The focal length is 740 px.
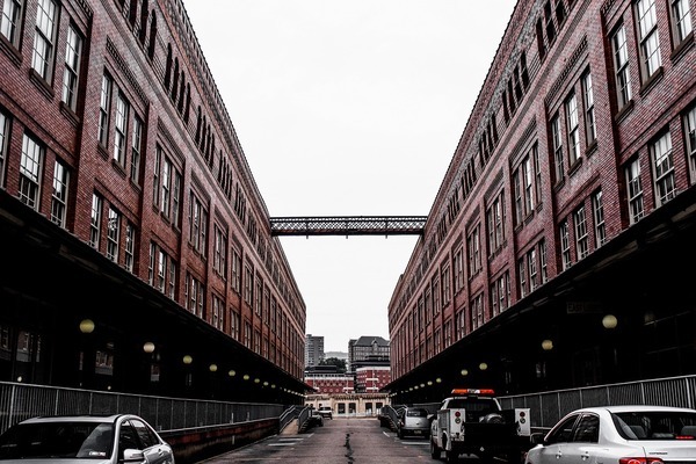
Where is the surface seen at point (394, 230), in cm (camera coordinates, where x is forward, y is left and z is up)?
(6481, -410, 15)

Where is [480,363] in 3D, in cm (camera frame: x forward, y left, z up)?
(3528, -631, -626)

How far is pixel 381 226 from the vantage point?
65312mm

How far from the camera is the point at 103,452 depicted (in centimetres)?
978

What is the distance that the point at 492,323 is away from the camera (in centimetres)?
2630

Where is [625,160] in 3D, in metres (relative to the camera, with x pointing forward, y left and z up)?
(21.00, -7.86, 2.02)

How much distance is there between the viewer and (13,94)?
1736 cm

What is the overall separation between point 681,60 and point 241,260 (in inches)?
1487

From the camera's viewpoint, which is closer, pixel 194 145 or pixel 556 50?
pixel 556 50

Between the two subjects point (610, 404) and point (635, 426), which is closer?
point (635, 426)

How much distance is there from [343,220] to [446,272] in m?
12.4

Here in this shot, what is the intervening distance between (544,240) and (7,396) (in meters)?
21.8

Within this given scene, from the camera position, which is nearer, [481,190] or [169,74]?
[169,74]

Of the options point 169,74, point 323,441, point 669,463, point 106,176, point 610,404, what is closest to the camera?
point 669,463

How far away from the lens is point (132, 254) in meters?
26.8

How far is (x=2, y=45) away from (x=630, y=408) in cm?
1496

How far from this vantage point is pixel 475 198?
43.2 metres

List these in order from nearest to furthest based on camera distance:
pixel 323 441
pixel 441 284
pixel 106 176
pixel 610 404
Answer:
1. pixel 610 404
2. pixel 106 176
3. pixel 323 441
4. pixel 441 284

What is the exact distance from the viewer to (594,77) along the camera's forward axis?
22984mm

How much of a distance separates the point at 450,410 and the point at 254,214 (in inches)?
1526

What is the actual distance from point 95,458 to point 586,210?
18726 millimetres

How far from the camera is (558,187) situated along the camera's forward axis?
2725 cm

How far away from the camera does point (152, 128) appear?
93.5ft
